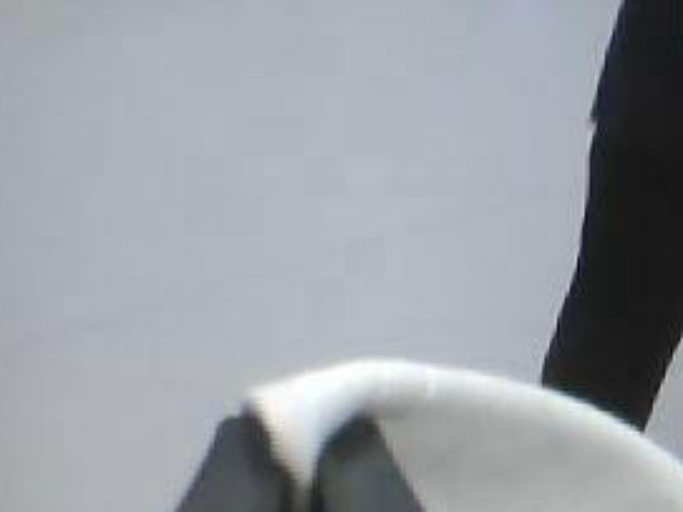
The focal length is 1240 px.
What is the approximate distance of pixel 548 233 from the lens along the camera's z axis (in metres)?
2.689

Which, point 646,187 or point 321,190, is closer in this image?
point 646,187

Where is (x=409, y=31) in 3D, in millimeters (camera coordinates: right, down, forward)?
(199, -658, 3617)

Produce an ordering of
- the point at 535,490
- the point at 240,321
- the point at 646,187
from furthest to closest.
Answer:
the point at 240,321, the point at 646,187, the point at 535,490

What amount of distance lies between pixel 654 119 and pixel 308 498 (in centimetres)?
126.1

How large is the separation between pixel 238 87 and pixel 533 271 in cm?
115.9

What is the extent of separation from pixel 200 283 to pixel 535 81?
1195mm

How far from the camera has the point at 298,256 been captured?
2.659 metres

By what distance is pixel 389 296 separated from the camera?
252.1cm

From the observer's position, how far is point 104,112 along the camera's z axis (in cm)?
330.0

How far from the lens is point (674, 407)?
218.5 centimetres

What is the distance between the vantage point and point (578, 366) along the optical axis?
156.2 centimetres

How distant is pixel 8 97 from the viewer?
135.01 inches

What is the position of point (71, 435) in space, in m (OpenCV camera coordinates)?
(-0.479, 0.317, 2.223)

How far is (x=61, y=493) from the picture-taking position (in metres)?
2.103

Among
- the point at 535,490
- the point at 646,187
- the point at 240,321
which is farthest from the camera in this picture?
the point at 240,321

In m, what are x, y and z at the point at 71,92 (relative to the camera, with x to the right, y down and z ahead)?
(-0.750, -0.456, 3.418)

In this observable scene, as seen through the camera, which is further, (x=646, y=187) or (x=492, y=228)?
(x=492, y=228)

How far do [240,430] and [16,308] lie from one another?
253.8 cm

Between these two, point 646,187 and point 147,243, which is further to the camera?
point 147,243

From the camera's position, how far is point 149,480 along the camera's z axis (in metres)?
2.115

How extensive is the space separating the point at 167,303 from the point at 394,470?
8.099 feet

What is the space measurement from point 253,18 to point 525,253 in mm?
1510
